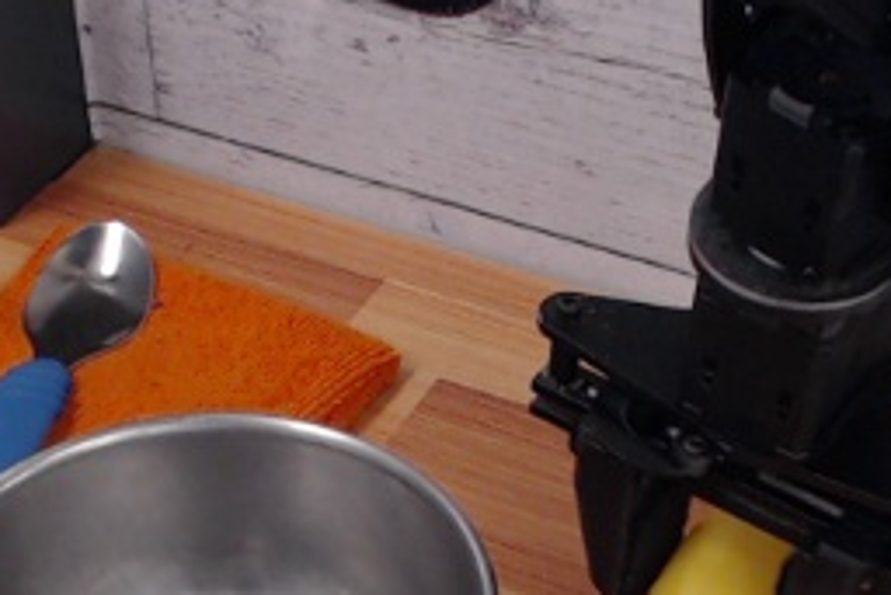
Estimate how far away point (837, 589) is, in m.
0.42
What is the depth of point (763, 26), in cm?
37.0
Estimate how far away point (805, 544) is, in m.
0.42
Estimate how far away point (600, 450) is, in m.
0.43
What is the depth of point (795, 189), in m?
0.36
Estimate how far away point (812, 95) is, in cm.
35.2
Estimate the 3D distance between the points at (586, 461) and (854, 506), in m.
0.06
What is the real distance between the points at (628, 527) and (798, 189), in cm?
10.1
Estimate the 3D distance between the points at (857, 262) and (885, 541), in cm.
6.4
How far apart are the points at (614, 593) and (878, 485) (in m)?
0.08
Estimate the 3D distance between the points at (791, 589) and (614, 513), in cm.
4.2
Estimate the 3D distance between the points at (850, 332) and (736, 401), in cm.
2.7
